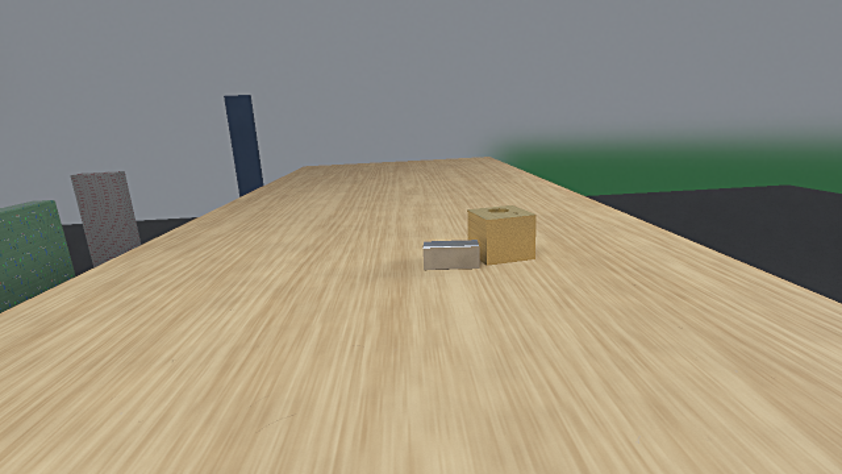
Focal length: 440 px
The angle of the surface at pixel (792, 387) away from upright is 90°.
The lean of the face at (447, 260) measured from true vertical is 0°.
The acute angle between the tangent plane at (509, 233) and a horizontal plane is 90°.
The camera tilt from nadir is 75°.
